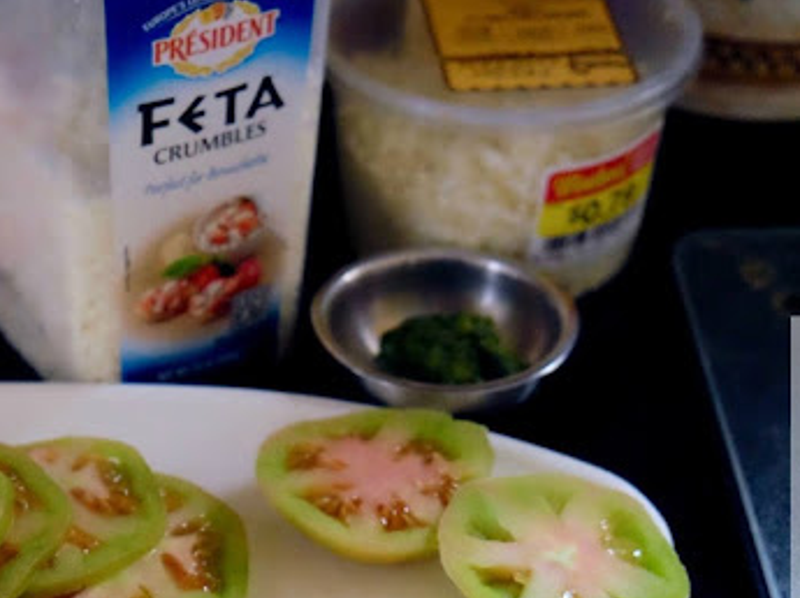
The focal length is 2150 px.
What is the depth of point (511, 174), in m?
0.653
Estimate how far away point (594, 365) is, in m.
0.689
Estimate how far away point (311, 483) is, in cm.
60.7
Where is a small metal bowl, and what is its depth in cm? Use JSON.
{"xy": [444, 293], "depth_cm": 68.3}
